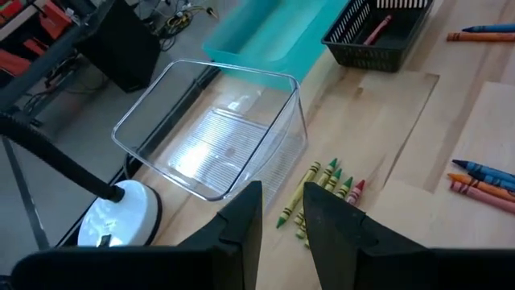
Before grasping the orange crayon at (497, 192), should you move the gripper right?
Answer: yes
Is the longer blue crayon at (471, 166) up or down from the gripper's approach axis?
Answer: down
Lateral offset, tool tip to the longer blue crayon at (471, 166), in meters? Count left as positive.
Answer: -0.20
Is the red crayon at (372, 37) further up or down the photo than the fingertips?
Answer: up
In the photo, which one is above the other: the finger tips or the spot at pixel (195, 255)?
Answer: the finger tips
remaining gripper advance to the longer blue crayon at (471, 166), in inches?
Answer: 5
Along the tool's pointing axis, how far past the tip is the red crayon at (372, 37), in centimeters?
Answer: 33
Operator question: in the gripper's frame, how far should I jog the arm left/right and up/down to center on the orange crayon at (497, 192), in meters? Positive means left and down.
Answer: (-0.20, 0.06)
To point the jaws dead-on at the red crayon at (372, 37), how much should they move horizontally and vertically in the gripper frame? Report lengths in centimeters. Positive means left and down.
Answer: (-16, -8)
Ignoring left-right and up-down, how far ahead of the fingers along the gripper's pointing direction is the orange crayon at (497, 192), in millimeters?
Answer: 109
